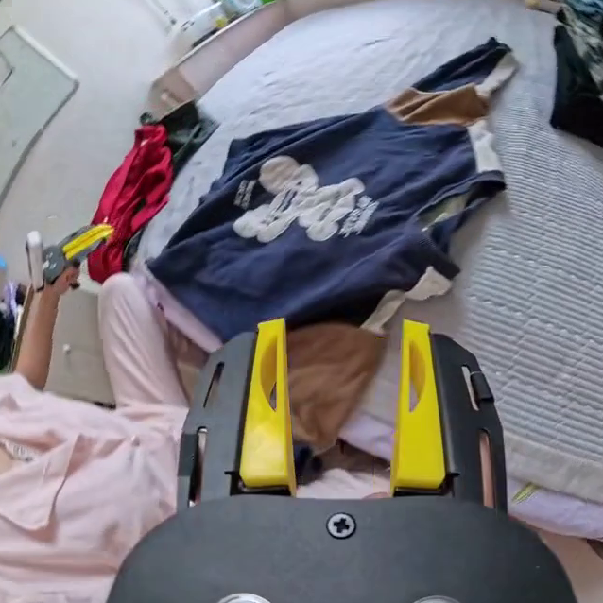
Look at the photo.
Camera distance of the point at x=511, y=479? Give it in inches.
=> ~6.2 inches
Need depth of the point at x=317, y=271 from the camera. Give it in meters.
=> ~0.337 meters
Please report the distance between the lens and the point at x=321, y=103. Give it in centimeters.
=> ~52.8 centimeters
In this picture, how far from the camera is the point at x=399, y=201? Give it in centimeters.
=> ~31.2 centimeters
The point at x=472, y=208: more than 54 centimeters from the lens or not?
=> no
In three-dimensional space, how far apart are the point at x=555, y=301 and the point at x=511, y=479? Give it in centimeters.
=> ~18.2 centimeters
